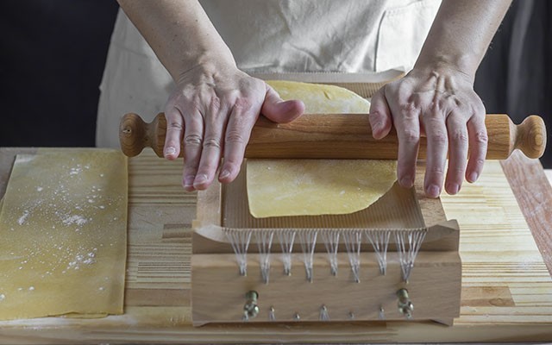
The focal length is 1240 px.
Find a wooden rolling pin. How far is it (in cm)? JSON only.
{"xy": [336, 137], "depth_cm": 121.8}
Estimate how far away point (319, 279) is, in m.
1.117
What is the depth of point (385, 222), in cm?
116.3
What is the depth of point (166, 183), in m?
1.362
